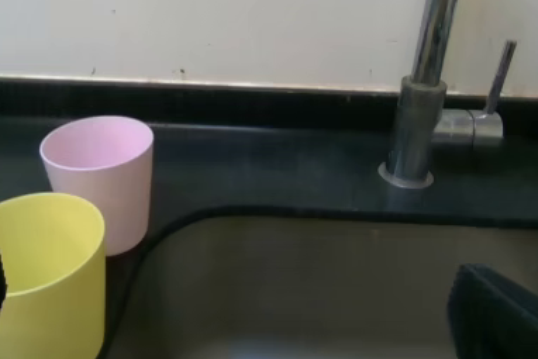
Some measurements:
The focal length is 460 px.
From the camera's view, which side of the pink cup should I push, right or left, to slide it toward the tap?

left

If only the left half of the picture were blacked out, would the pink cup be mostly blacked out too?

yes

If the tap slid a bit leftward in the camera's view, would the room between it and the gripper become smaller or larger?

smaller

